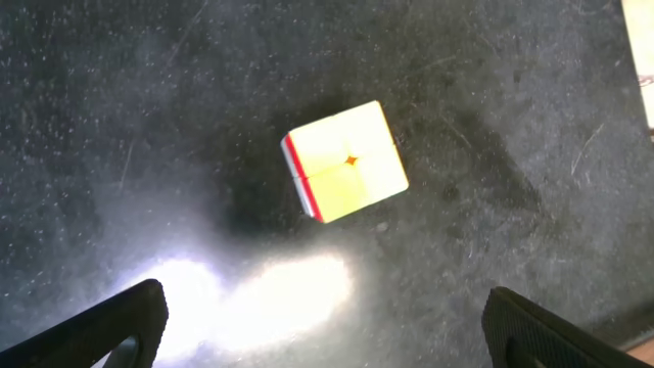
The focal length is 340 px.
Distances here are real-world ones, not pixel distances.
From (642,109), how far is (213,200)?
0.34 m

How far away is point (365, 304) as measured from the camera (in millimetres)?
225

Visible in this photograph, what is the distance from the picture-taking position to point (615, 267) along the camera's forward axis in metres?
0.27

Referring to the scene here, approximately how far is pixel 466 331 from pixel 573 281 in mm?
98

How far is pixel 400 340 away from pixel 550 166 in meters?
0.17

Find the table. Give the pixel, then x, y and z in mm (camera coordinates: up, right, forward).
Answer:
(153, 123), at (38, -103, 199)

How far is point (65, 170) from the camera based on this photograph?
0.623 feet

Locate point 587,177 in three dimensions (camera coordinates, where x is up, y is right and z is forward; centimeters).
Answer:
(0.8, 20.6, 26.1)

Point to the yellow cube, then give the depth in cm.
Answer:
[345, 161], 17.2 cm

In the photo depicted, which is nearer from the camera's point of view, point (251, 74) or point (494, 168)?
point (251, 74)

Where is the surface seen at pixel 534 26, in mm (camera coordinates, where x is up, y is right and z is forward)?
(123, 160, 253)

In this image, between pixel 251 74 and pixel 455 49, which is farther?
pixel 455 49

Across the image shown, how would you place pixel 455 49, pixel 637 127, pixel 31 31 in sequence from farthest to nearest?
pixel 637 127, pixel 455 49, pixel 31 31

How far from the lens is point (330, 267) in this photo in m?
0.22

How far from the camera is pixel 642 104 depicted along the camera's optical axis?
0.895 feet

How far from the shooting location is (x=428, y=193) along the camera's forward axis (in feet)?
0.77

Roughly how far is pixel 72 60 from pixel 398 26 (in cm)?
20.4

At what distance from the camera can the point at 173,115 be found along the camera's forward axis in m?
0.20

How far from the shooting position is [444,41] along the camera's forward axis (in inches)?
9.36
